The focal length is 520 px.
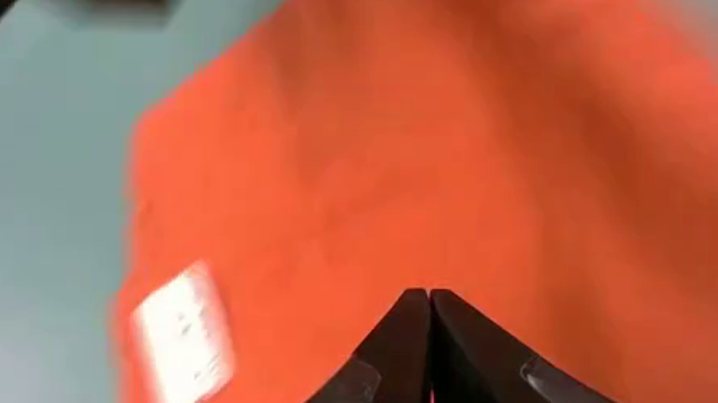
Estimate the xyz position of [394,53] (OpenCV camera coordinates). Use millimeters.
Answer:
(16, -66, 235)

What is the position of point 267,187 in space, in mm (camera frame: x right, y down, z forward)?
(-43, -7, 247)

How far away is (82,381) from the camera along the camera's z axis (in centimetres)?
26.8

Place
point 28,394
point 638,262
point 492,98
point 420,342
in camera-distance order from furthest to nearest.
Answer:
point 28,394, point 492,98, point 638,262, point 420,342

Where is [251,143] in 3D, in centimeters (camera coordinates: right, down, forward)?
(-5.4, -2.9, 26.4)

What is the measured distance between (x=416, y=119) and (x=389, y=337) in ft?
0.49

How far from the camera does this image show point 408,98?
22.3 centimetres

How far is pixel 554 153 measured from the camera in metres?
0.17

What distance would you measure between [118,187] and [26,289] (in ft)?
0.30

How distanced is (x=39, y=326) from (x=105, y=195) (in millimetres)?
86

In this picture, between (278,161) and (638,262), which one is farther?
(278,161)

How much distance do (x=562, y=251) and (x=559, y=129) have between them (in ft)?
0.14

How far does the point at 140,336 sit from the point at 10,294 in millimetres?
141

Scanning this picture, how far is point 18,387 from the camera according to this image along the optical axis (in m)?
0.30

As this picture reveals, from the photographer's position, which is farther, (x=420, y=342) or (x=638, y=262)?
(x=638, y=262)

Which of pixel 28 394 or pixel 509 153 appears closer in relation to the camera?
pixel 509 153

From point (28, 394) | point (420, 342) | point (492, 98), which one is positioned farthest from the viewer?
point (28, 394)

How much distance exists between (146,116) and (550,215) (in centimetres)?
25.2

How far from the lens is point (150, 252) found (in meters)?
0.28

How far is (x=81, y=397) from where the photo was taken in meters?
0.27

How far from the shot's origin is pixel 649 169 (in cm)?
15.2

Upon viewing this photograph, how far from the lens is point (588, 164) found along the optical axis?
0.545 ft

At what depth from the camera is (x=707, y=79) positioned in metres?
0.15
